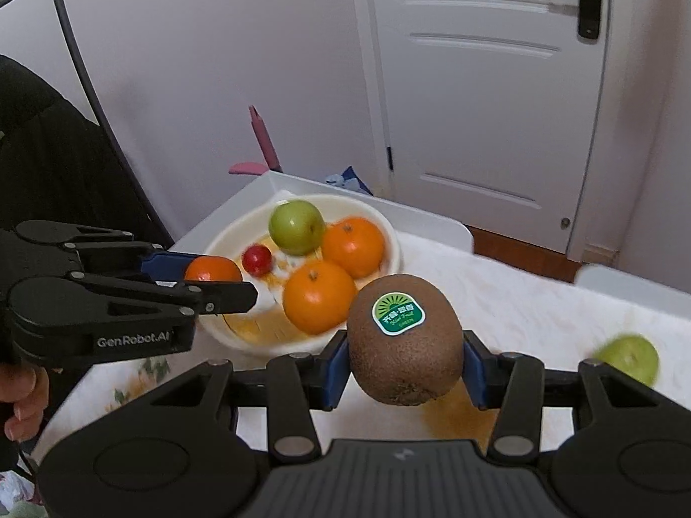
Seen from the camera, does reaching the cherry tomato located at (257, 259) from its right put the hand between the kiwi and the cherry tomato located at (257, 259)? Return JSON. -> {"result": "yes"}
To keep a tool well away from the kiwi, on which side of the cherry tomato located at (257, 259) should it wait, right or left in the image? Return JSON. -> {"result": "left"}
Viewing this photo on a small screen that starts at the top and scrolls down, which of the kiwi or the cherry tomato located at (257, 259) comes into view first? Return JSON. -> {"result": "the cherry tomato"}
Sorting by position in the frame with the lowest in the image listed first, which of the cherry tomato located at (257, 259) or the kiwi comes first? Return JSON. -> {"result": "the kiwi"}
